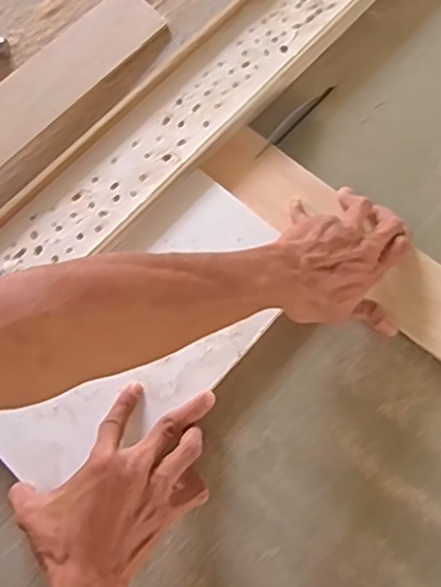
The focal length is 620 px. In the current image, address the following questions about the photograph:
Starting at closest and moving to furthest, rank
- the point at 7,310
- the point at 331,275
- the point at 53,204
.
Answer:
the point at 7,310 → the point at 331,275 → the point at 53,204

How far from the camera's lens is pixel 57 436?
0.56m

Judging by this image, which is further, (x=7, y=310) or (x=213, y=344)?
(x=213, y=344)

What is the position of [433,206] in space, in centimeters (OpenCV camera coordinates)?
(21.7, -9.0, 62.7)

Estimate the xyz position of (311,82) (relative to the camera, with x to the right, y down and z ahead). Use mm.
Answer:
(102, -237, 678)

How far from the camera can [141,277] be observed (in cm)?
38.8

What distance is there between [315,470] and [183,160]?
326 millimetres

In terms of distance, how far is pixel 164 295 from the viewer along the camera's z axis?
39.6cm

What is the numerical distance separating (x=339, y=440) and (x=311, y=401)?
0.135 feet

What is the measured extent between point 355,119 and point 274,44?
0.13 m

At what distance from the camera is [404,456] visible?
557mm

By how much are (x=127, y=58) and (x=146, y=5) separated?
0.07 meters

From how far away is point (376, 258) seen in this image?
55.7cm

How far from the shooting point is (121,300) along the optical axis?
0.37 metres

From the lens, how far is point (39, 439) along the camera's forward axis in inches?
22.09

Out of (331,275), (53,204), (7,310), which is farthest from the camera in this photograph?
(53,204)

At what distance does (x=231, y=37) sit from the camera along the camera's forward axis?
68.4 centimetres

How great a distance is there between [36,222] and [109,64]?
21.0 centimetres

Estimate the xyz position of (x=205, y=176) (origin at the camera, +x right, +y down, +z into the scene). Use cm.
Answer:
(-1.5, -12.2, 63.4)

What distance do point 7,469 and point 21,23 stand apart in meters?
0.51

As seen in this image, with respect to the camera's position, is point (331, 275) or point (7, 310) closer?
point (7, 310)

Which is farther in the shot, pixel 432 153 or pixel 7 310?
pixel 432 153

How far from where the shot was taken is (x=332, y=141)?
2.170ft
